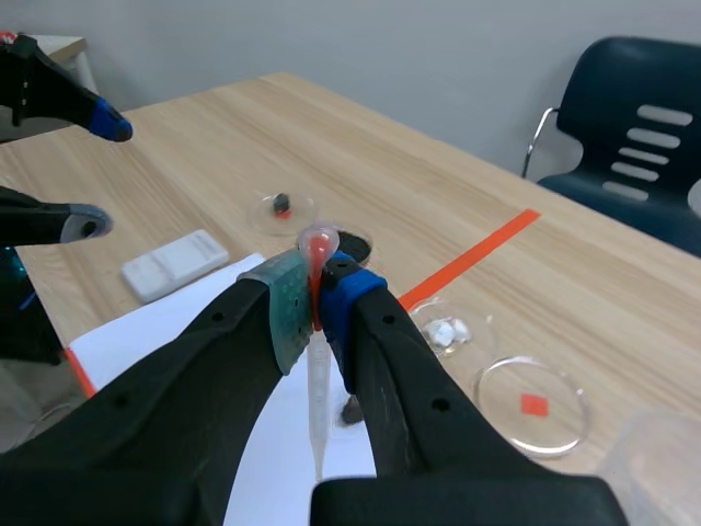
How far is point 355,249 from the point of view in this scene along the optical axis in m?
0.51

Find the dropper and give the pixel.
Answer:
(319, 400)

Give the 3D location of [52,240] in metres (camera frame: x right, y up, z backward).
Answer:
(-0.182, 0.012, -0.253)

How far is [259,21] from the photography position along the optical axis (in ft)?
3.94

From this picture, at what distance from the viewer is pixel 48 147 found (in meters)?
0.69

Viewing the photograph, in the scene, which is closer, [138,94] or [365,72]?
[365,72]

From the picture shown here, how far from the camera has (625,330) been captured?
429 mm

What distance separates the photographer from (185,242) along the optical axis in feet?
1.63

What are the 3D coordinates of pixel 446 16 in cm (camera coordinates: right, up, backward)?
(22.4, 61.4, -107.0)

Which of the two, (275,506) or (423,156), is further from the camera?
(423,156)

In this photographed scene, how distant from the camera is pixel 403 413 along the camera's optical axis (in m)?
0.07

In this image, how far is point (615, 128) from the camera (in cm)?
102.3

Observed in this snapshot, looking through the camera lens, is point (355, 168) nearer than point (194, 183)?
No

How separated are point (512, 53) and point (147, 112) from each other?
34.21 inches

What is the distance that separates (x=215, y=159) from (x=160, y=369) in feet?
2.14

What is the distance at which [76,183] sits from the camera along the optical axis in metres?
0.61

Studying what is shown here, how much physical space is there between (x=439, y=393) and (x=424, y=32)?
4.007 feet

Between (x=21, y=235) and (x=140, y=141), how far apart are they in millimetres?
529
